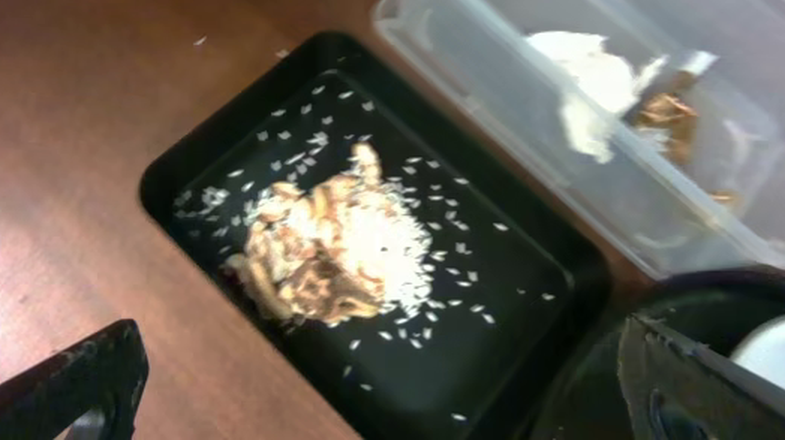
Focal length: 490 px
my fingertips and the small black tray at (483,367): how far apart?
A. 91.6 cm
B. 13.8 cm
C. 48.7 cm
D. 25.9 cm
D
